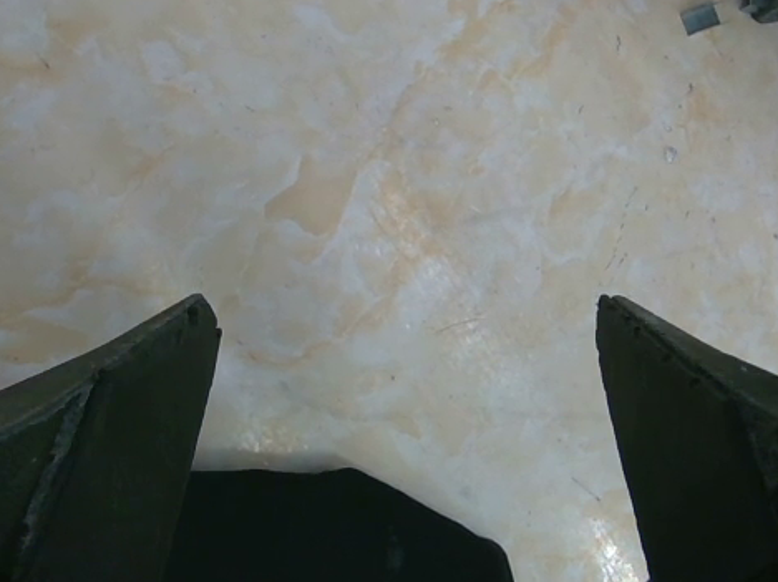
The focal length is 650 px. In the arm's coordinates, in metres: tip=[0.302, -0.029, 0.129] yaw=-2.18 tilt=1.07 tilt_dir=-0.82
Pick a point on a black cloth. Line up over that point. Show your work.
Black cloth: at (334, 549)
Where the gripper would land: (308, 324)
Offset right in the image ≈ 0.009 m
Offset up in the image ≈ -0.084 m
Image right, in the arm's axes = (cos(yaw), sin(yaw)) = (cos(-2.18), sin(-2.18)) = (-0.572, -0.820)
Image up, in the arm's axes = (-sin(yaw), cos(yaw)) = (0.820, -0.572)
Move = offset right × image right + offset up × image up = 0.009 × (-0.572, -0.820) + (-0.084) × (0.820, -0.572) = (-0.074, 0.041) m
New position = tip + move = (0.302, -0.029) + (-0.074, 0.041) = (0.228, 0.012) m
Distance to move = √((-0.074)² + 0.041²) = 0.085 m
Lined up before moving (within 0.02 m)? 0.085 ≥ 0.02, so no
